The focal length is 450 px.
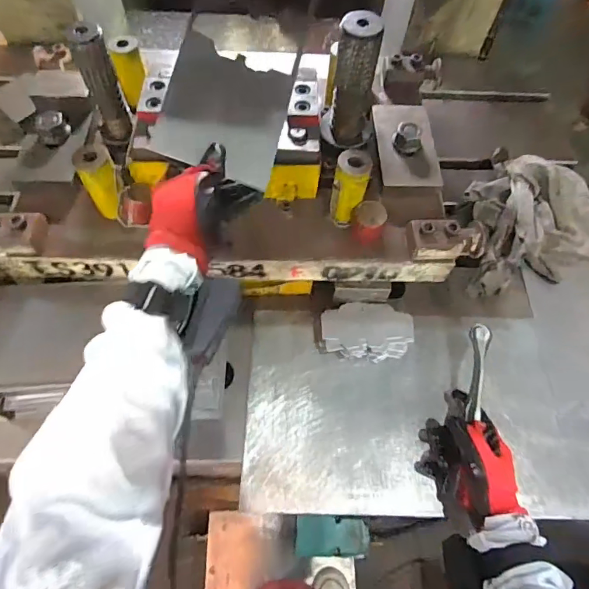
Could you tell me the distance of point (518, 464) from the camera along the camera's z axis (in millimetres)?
607

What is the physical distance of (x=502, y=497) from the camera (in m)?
0.50

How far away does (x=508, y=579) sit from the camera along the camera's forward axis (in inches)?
17.85

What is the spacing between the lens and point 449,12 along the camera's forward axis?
867 millimetres

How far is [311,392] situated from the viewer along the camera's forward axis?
0.62m

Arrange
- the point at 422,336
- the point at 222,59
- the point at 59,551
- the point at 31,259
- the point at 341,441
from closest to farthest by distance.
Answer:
the point at 59,551 → the point at 222,59 → the point at 31,259 → the point at 341,441 → the point at 422,336

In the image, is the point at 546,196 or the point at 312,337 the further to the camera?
the point at 546,196

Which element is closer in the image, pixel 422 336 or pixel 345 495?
pixel 345 495

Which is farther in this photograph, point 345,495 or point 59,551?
point 345,495

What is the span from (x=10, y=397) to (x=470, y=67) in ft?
3.52

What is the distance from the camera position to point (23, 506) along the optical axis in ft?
0.91

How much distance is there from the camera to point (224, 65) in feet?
1.43

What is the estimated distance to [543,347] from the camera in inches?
26.58

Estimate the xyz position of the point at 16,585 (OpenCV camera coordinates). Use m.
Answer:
(-0.142, 0.147, 0.241)

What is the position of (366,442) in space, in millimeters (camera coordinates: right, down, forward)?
(94, 192, 603)

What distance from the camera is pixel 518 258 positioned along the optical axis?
688mm

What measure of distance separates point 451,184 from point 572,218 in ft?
0.66

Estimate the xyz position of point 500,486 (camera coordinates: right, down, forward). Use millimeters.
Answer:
(222, 205, 502)

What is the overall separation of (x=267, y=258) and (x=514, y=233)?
0.41 m

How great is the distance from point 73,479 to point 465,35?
3.437 ft

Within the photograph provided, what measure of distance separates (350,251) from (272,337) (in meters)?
0.17

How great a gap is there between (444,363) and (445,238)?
0.20 meters

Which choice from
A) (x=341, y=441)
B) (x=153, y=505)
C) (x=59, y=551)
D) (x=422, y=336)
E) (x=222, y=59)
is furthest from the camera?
(x=422, y=336)
